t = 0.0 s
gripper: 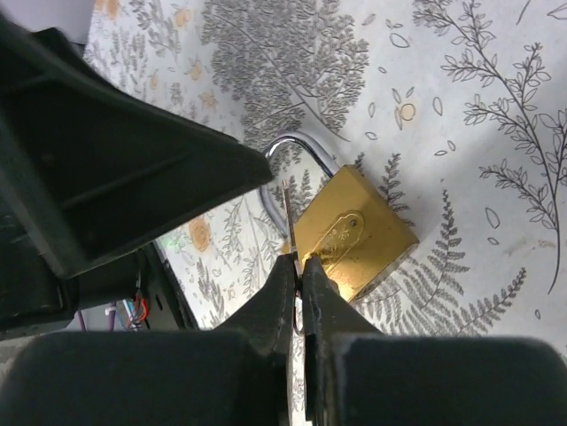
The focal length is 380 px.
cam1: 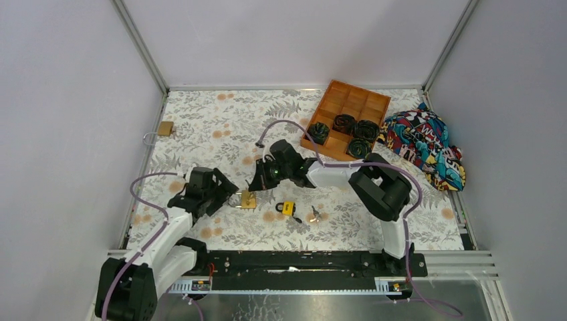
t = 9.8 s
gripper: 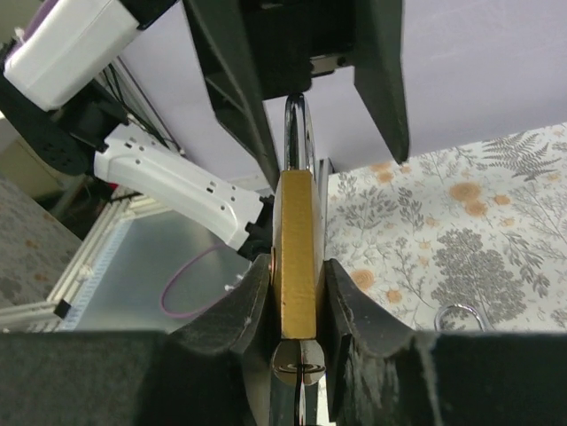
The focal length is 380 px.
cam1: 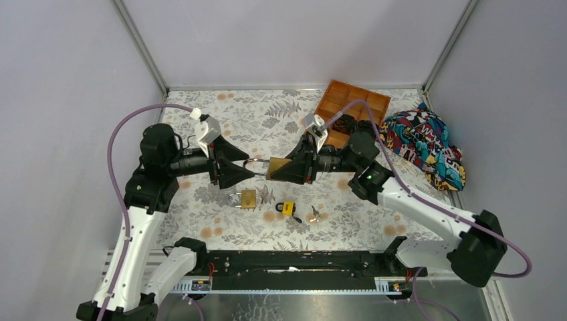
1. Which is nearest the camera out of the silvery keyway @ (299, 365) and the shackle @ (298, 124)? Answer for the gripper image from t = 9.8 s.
The silvery keyway.
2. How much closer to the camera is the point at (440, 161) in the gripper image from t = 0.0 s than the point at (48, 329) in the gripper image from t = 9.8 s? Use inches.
22.3 inches.
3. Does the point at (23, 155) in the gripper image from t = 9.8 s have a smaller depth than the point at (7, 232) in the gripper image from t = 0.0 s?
No.
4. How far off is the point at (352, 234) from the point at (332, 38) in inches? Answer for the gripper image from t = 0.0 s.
4.0 inches.
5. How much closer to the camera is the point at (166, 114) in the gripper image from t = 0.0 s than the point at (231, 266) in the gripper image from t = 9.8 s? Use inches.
20.3 inches.
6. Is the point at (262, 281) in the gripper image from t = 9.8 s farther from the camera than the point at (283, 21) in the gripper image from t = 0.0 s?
No.
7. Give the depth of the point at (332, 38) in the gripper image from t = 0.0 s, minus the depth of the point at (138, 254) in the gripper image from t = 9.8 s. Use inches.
-23.2 inches.
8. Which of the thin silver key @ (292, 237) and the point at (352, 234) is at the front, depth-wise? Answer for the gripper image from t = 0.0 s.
The point at (352, 234).
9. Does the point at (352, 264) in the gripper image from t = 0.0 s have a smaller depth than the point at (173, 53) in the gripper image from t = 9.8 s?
Yes.
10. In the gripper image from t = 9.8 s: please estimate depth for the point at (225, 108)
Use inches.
8.3 inches.
